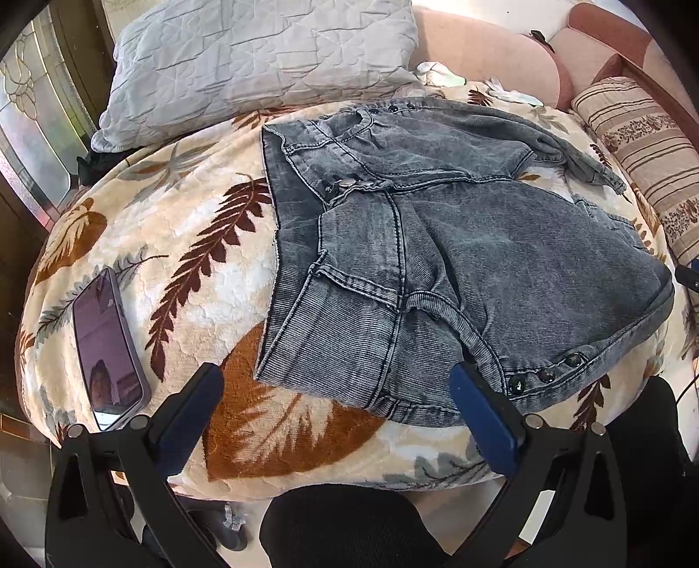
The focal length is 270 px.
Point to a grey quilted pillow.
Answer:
(261,57)

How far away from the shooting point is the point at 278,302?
0.156 m

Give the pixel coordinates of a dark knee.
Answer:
(349, 524)

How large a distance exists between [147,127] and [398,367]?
0.489 metres

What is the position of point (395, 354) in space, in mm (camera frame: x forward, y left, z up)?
(153, -34, -41)

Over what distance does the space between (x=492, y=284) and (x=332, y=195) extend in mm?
153

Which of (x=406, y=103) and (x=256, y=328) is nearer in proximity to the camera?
(x=256, y=328)

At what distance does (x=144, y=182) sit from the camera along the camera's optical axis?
0.955 ft

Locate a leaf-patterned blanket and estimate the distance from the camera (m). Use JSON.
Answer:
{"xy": [184, 244], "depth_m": 0.228}

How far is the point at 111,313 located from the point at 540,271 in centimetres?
39.1

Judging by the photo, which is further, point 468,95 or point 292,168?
point 468,95

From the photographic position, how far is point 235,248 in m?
0.222

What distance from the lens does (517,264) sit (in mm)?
187

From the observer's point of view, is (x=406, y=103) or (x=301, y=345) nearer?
(x=301, y=345)

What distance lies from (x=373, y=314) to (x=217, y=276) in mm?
131

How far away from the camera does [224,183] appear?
0.273 meters

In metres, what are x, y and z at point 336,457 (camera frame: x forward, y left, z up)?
(0.152, 0.000, -0.114)

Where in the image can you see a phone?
[107,345]

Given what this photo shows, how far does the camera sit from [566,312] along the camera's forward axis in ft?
0.541

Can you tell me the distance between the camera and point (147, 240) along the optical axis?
0.777 ft

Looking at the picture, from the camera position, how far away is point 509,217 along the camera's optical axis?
21.1 centimetres
